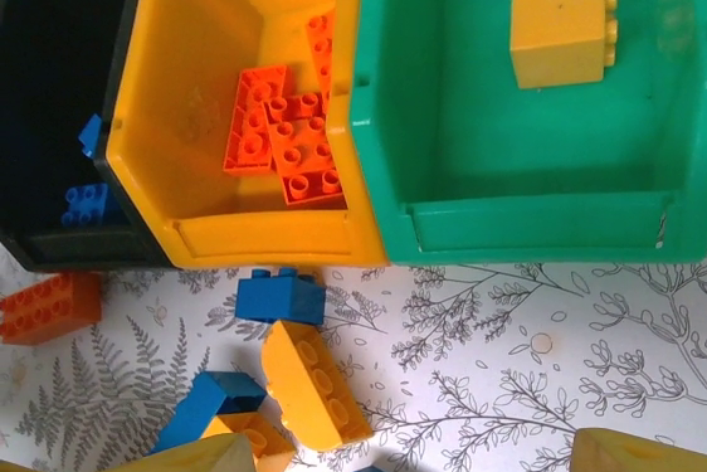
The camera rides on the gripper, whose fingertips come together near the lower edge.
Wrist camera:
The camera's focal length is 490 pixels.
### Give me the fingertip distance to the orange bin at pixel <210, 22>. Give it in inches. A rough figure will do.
10

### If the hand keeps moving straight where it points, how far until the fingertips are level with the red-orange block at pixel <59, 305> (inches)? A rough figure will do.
7

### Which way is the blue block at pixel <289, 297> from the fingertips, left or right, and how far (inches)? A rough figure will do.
left by 2

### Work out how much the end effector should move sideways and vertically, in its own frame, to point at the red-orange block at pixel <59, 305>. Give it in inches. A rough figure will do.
left by 8, then down by 3

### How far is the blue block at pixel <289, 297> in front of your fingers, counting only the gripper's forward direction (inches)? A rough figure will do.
5

